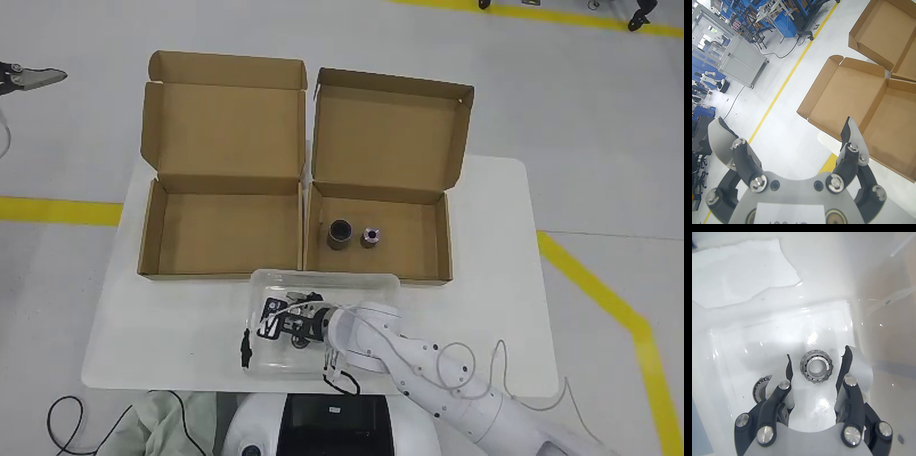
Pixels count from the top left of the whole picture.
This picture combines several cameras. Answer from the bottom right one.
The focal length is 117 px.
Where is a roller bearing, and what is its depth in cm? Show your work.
Pixel: (815, 367)
Edges: (805, 353), (828, 378)
Size in the image = √((828 − 805)² + (378 − 353)²) = 34 px
Physical size ≈ 3.8 cm
Distance = focal length × physical size / size in the image = 117 × 3.8 / 34 = 13.1 cm
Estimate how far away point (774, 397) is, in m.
0.08
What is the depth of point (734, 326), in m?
0.13
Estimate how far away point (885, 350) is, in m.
0.10
